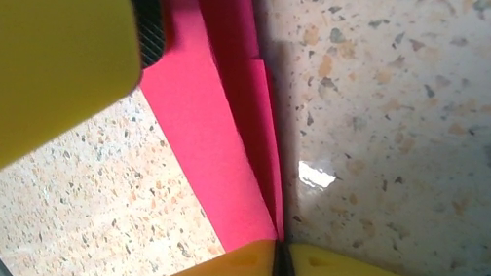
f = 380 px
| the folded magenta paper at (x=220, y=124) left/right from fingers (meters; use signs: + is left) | 0.015 |
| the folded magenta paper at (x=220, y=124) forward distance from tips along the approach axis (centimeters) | 1.3 |
